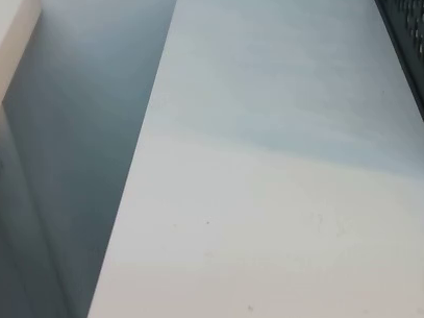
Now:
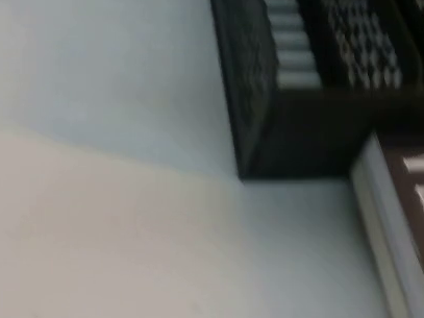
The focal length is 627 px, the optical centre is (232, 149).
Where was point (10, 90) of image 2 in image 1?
[224, 132]
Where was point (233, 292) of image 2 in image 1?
out of view
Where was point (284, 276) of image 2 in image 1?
out of view
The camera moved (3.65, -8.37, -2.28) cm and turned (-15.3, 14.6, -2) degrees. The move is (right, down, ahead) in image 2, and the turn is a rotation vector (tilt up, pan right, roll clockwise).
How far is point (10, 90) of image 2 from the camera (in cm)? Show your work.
In image 1: (224, 132)
Lens distortion: small
With the camera's turn undone = (224, 132) rotated by (15.3, -14.6, 2) degrees = (59, -49)
Shift in y = -49 − 90 = -139 px
Pixels from centre = -49 − 149 = -198 px
Depth = (focal length × move down − pixels from centre × move ahead) ÷ shift = (627 × (-8.37) − (-198) × (-2.28)) ÷ (-139) = (-5247.99 − 451.44) ÷ (-139) = -5699.43 ÷ (-139) = 41.0 cm
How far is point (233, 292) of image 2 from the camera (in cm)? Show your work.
In image 1: out of view, so can't triangulate
Estimated depth ≈ 34.8 cm
